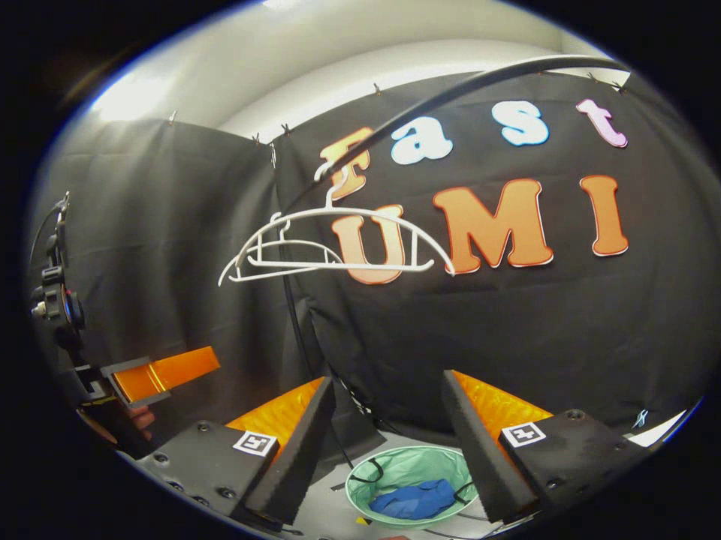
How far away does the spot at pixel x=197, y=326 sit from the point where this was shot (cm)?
That's 76.8 cm.
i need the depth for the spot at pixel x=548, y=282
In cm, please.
Close to 56.8 cm.
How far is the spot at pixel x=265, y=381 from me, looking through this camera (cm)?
Close to 90.7 cm.
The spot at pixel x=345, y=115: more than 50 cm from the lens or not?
Yes.
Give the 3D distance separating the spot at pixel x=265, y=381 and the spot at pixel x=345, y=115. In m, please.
~1.366 m
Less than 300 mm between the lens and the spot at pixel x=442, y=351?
No.
